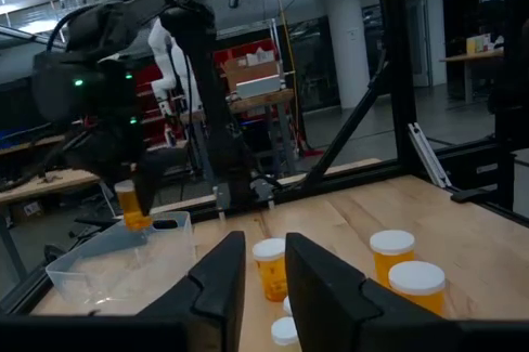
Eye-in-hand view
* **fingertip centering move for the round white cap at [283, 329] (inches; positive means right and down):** [1.0, 5.9]
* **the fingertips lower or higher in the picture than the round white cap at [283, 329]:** higher
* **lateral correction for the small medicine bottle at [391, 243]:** right
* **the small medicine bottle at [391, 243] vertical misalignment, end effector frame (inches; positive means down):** 4.9
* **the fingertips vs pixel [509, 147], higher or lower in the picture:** lower
